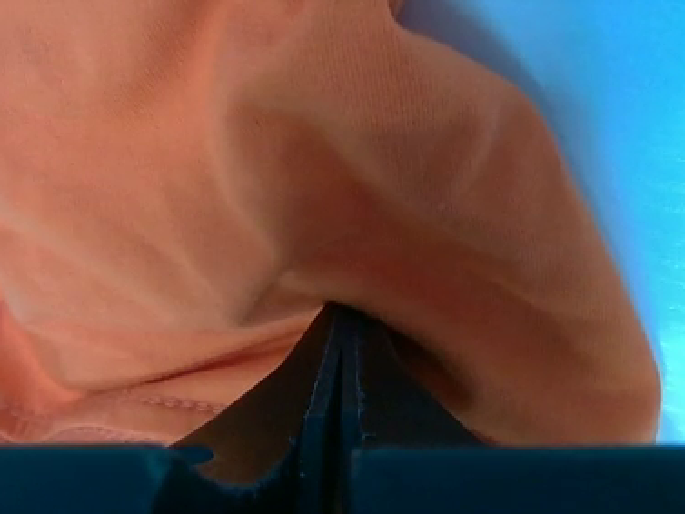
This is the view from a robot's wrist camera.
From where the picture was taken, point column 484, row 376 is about 13 centimetres away.
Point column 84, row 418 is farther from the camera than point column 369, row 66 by 9 centimetres.
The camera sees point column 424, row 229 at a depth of 12 centimetres.
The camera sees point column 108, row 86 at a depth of 12 centimetres.
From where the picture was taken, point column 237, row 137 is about 11 centimetres away.
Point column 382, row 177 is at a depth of 11 centimetres.
